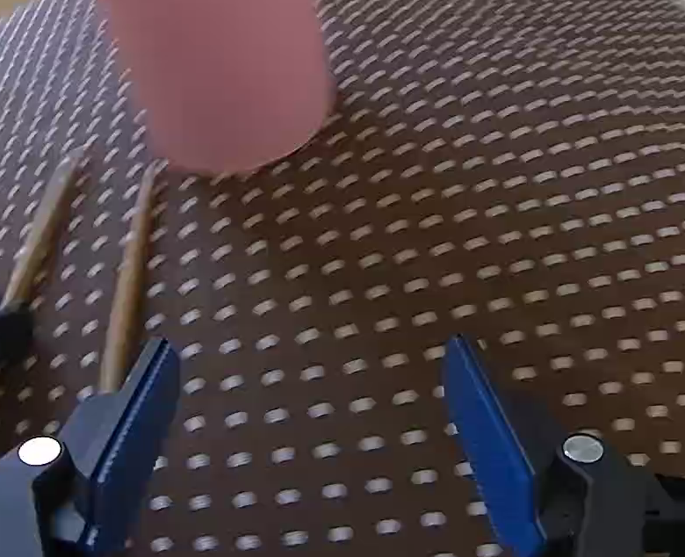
(1) Find which of the point at (x=677, y=430) and the point at (x=409, y=26) lies farther from the camera.
Solution: the point at (x=409, y=26)
(2) Along the viewing direction, how far away is the point at (x=11, y=278)? A rough figure will do.
Solution: 18 cm
(3) How distant is the point at (x=409, y=26) from the point at (x=127, y=141)? A rough figure will do.
Solution: 15 cm
(4) what is distance of the point at (x=147, y=134) to the camera
A rough figure will do.
Solution: 22 cm
(5) How far does the camera sit from the point at (x=571, y=32)? A rough figure will do.
Solution: 25 cm
(6) Find the depth of the point at (x=127, y=141). A rough figure will do.
Solution: 22 cm
